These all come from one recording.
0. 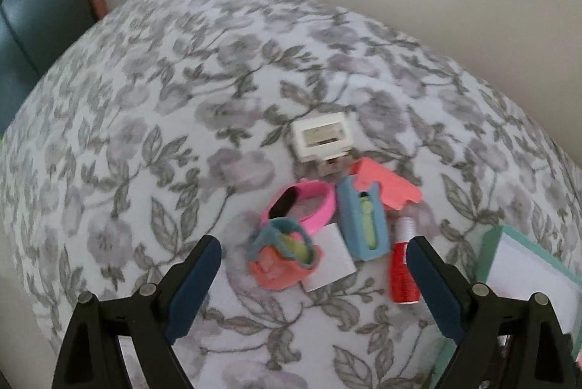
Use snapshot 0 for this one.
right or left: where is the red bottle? Right
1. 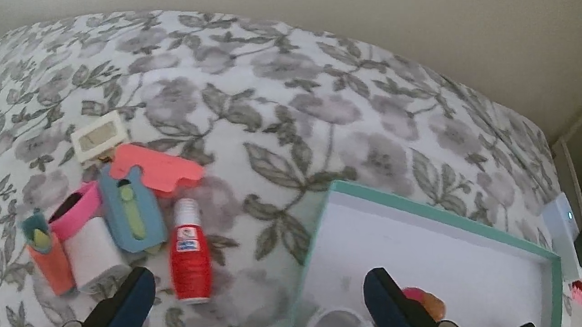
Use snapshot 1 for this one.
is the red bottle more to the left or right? Left
